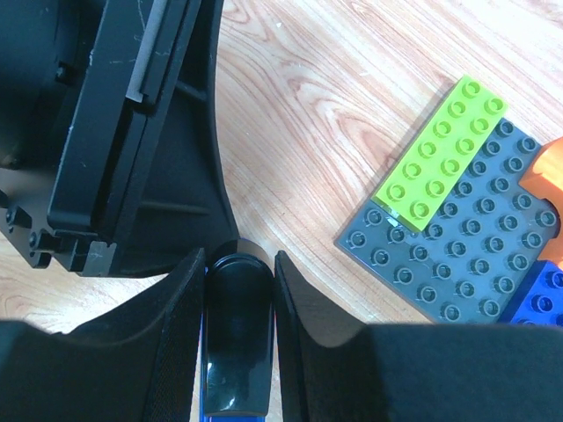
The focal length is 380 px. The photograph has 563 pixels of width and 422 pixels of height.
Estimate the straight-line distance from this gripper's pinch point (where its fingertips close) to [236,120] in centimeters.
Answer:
10.9

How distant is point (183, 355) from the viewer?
0.089 m

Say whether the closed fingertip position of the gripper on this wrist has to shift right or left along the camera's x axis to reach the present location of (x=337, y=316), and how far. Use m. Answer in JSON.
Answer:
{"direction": "right", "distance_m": 0.028}

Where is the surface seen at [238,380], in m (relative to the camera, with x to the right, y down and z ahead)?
(-0.015, 0.059, 0.132)

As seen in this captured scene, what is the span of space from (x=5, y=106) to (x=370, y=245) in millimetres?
179

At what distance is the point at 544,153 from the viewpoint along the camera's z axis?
229mm

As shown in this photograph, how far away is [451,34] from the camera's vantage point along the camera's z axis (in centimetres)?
25.7

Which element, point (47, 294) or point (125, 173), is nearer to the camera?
point (125, 173)

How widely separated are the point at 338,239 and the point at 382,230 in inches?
0.99

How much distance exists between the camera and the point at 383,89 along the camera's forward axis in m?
0.244

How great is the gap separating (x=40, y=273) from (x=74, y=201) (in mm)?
142

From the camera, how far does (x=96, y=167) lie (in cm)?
9.1

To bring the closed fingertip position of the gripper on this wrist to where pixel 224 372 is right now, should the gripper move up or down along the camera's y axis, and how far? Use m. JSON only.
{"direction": "down", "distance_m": 0.038}

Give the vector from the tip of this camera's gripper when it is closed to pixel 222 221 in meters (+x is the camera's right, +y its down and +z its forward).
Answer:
(-0.009, -0.014, 0.012)

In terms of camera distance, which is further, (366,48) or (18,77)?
(366,48)

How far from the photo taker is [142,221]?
0.415 ft

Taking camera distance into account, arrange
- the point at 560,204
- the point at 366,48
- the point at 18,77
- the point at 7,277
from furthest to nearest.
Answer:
the point at 366,48
the point at 560,204
the point at 7,277
the point at 18,77

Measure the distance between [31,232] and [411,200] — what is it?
0.589ft

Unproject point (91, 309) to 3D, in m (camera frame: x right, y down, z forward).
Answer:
(-0.104, 0.054, 0.199)

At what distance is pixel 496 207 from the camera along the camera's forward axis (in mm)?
224

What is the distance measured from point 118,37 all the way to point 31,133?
0.034m

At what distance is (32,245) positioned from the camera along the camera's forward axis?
0.326 feet

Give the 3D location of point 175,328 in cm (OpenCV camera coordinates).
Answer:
(-2.3, 2.6, 8.2)

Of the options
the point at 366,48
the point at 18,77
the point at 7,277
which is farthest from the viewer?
the point at 366,48

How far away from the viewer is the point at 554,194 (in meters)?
0.220

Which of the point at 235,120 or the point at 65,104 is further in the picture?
the point at 235,120

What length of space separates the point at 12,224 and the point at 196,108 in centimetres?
6.6
